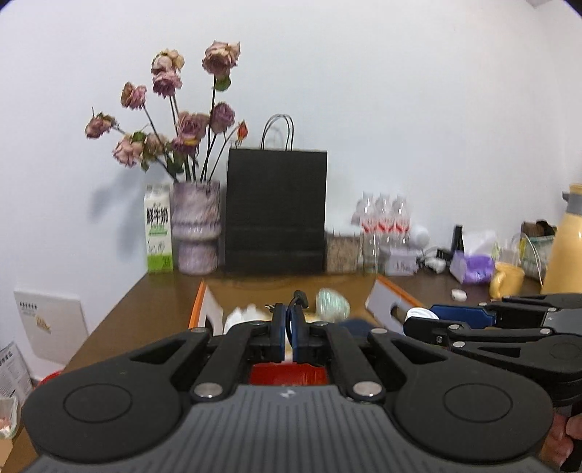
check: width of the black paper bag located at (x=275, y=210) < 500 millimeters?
Yes
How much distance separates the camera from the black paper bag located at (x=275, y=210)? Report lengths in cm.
68.1 centimeters
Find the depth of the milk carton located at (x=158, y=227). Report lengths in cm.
65.9 centimeters
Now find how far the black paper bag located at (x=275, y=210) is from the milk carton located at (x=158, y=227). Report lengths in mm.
314 millimeters
